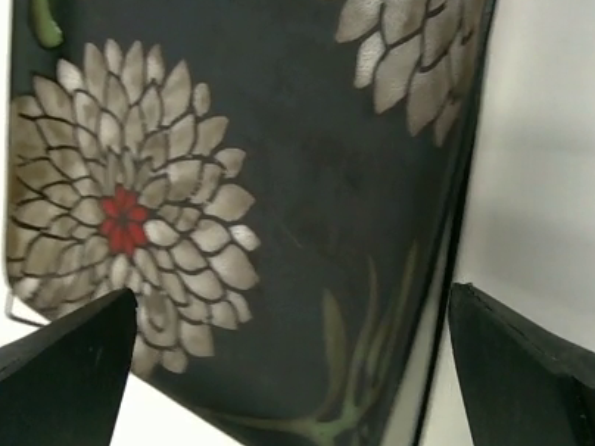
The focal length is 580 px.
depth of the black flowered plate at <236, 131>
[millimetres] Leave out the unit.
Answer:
196
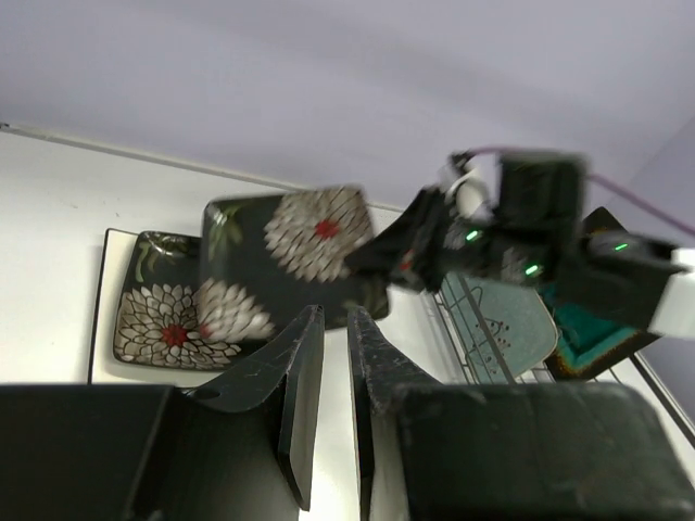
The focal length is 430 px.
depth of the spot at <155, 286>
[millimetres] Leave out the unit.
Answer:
475
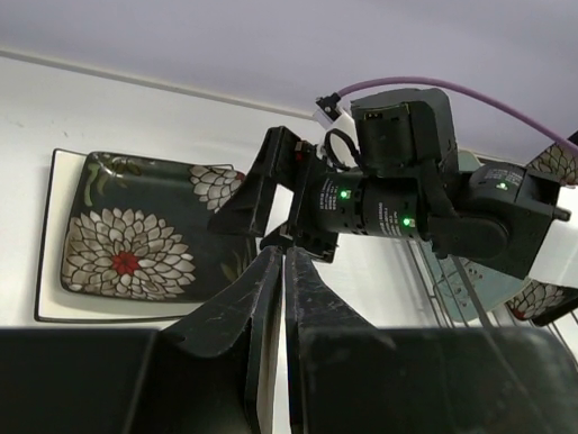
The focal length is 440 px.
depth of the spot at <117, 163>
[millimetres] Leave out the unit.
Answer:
506
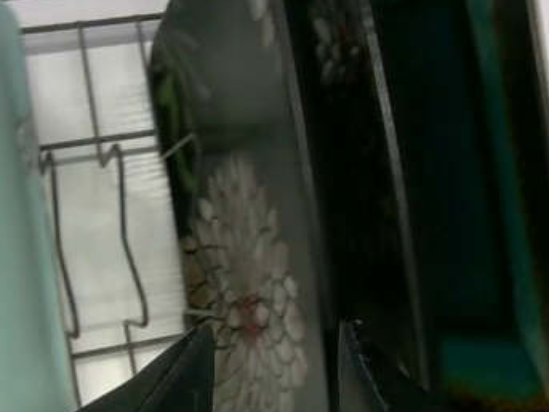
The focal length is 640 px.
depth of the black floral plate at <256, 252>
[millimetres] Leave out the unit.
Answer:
204
